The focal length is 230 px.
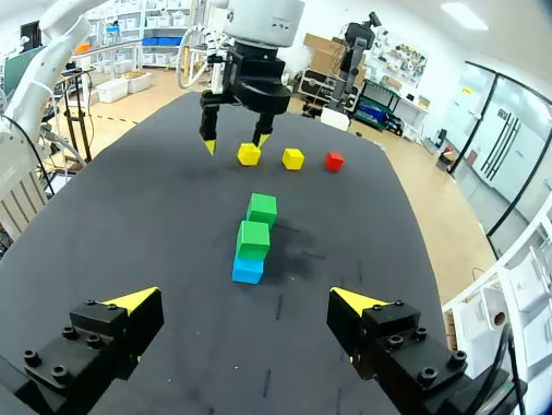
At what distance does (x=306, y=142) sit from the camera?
56.3 centimetres

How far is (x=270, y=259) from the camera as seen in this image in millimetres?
290

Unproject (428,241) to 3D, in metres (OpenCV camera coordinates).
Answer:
(1.344, 0.291, 1.690)

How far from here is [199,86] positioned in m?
2.836

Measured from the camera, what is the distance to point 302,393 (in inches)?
6.97

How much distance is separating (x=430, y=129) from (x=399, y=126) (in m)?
0.821

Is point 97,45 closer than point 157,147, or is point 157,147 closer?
point 157,147

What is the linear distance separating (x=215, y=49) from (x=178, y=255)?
26.8 cm

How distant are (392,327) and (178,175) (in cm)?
36.9

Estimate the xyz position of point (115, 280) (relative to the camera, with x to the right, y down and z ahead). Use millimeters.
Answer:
(-180, 83, 205)

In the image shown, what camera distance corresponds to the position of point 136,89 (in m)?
2.410

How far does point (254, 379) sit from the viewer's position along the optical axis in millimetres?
179

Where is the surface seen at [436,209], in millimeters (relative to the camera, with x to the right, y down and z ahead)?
(1830, 12, 2150)

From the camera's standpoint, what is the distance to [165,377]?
0.154 meters

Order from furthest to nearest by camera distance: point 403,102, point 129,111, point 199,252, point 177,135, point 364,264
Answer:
point 403,102, point 129,111, point 177,135, point 364,264, point 199,252

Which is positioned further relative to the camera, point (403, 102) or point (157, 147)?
point (403, 102)

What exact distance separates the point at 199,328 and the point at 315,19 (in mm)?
4248

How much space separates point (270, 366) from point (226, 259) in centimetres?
13.8

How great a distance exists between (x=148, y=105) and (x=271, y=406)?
281.8 cm

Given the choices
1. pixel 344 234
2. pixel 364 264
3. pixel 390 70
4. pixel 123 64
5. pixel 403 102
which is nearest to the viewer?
pixel 364 264

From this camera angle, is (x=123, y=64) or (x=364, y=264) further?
(x=123, y=64)

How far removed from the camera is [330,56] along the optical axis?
2891 millimetres

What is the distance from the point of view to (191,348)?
0.185 metres
